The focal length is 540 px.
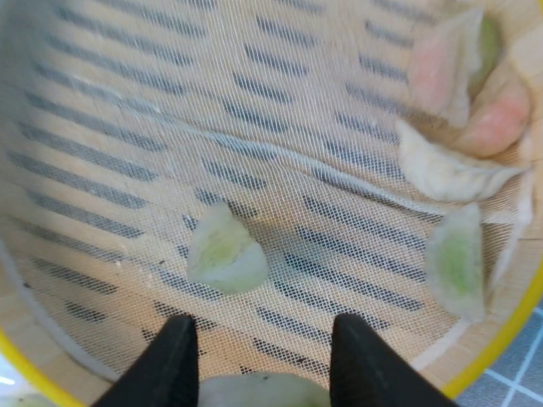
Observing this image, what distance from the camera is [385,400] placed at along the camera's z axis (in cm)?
7.7

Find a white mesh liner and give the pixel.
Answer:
(103, 147)

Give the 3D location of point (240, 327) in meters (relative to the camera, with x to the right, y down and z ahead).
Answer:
(-0.015, 0.059, 0.255)

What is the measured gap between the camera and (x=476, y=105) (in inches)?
9.39

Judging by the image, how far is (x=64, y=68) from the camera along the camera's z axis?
24.9 cm

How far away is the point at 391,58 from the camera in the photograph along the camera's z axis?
0.243 metres

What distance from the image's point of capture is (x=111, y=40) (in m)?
0.249

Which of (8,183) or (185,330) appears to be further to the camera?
(8,183)

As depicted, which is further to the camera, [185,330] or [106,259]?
[106,259]

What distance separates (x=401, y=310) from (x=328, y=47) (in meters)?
0.126

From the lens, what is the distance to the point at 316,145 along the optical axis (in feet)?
0.839

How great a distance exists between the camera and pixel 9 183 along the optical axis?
247 mm

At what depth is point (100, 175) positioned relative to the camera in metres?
0.252

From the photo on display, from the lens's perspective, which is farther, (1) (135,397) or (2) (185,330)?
(2) (185,330)

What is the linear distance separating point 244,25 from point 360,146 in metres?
0.076

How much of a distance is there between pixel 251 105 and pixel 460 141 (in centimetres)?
9.3

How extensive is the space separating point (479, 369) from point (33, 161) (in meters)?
0.216

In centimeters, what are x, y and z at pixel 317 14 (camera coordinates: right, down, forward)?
(2.0, -8.3, 24.2)
